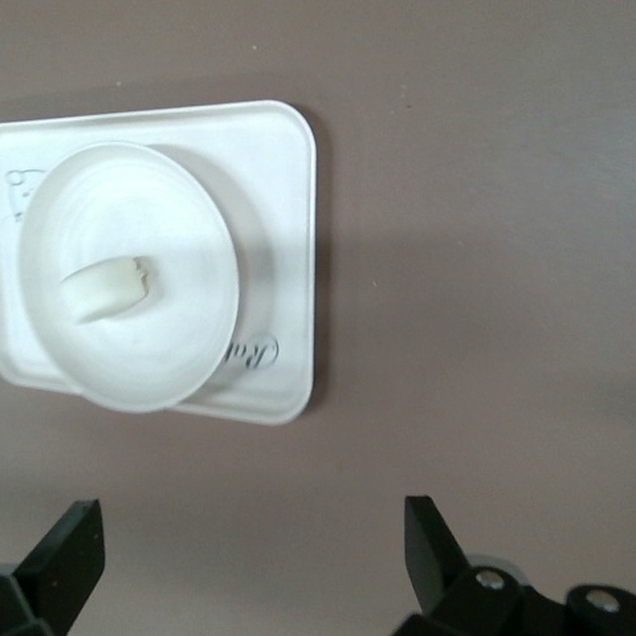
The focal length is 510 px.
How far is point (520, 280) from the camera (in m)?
0.31
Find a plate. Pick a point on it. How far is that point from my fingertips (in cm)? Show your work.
Where the fingertips would meet: pixel (254, 506), depth: about 16.4 cm
Plate: pixel (118, 199), depth: about 39.6 cm
Forward = object depth - fingertip depth = 39.6 - 16.4 = 23.2 cm
Right of the fingertips: about -12.0 cm
Down from the fingertips: about -15.3 cm
Total distance = sqrt(forward^2 + right^2 + down^2) = sqrt(23.2^2 + (-12.0)^2 + (-15.3)^2) = 30.3 cm
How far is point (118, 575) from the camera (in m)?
0.47
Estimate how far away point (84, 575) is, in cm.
13.5
